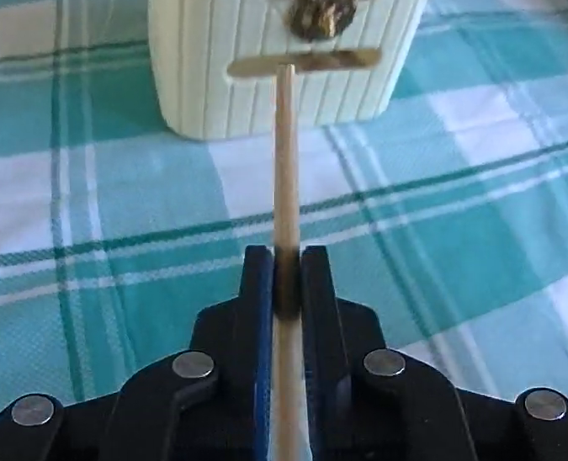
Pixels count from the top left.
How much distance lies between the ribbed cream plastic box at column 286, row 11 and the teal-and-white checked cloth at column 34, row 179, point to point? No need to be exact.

approx. 0.18 m

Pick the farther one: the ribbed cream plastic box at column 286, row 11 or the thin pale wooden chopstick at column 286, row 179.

the ribbed cream plastic box

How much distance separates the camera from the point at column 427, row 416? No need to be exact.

approx. 0.07 m

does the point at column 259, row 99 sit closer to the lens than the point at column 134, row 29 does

yes

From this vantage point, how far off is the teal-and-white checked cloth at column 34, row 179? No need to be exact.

approx. 0.28 m

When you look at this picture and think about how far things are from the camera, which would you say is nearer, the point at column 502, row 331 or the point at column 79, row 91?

the point at column 502, row 331

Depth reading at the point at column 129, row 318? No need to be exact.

approx. 0.25 m

